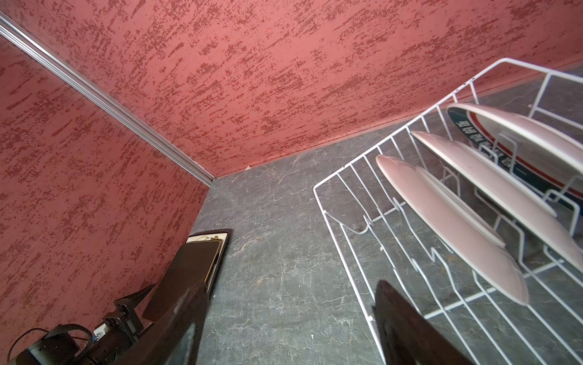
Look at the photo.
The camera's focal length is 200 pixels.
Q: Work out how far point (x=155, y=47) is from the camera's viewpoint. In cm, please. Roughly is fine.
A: 48 centimetres
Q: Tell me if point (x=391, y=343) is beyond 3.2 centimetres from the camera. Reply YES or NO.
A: YES
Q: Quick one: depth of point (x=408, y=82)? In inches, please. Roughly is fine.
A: 17 inches
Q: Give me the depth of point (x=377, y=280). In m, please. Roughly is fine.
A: 0.34 metres
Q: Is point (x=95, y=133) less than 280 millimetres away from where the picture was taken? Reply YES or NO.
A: NO
